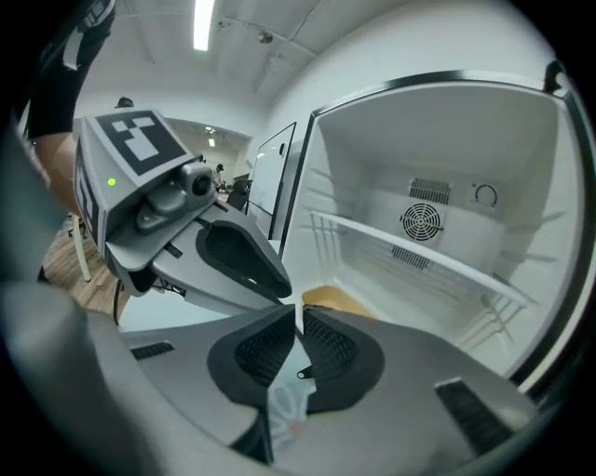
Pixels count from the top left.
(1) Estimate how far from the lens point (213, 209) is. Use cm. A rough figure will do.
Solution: Approx. 12 cm
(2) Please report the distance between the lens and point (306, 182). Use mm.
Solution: Approx. 270 mm
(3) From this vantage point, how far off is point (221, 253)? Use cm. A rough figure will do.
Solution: Approx. 14 cm
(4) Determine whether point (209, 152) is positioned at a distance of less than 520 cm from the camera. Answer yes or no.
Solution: Yes
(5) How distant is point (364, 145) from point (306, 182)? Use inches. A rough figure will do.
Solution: Approx. 6 in
